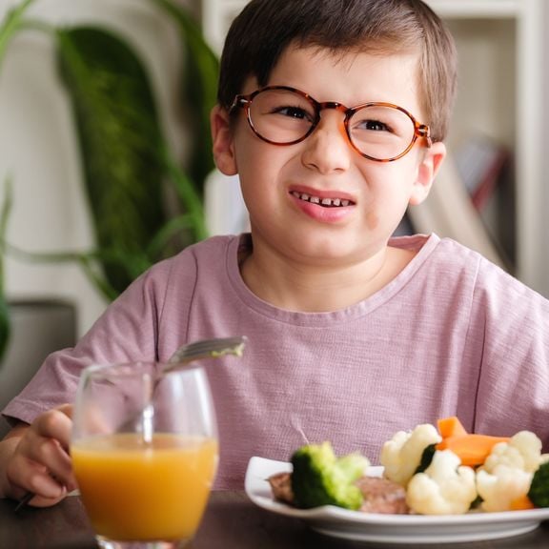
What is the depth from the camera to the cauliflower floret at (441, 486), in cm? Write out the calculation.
Edge pixels: (406, 490), (476, 491)
Real span parallel to the image plane ~ 3.5 cm
Span in pixels = sqrt((476 - 406)**2 + (491 - 490)**2) = 70 px
Focal length ~ 2030 px
Distance from the camera = focal length * real span / span in pixels = 2030 * 3.5 / 70 = 101.5 cm
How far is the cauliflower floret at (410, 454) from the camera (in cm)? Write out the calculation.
Edge pixels: (431, 424), (387, 479)
Real span parallel to the image plane ~ 3.6 cm
Span in pixels = sqrt((431 - 387)**2 + (479 - 424)**2) = 70 px
Distance from the camera = focal length * real span / span in pixels = 2030 * 3.6 / 70 = 104.4 cm
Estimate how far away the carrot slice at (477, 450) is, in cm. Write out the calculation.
Edge pixels: (442, 442), (506, 442)
Real span parallel to the image plane ~ 3.3 cm
Span in pixels = 506 - 442 = 64 px
Distance from the camera = focal length * real span / span in pixels = 2030 * 3.3 / 64 = 104.7 cm
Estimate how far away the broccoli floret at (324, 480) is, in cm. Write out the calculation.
Edge pixels: (291, 463), (368, 464)
Real span parallel to the image plane ~ 3.9 cm
Span in pixels = sqrt((368 - 291)**2 + (464 - 463)**2) = 77 px
Distance from the camera = focal length * real span / span in pixels = 2030 * 3.9 / 77 = 102.8 cm
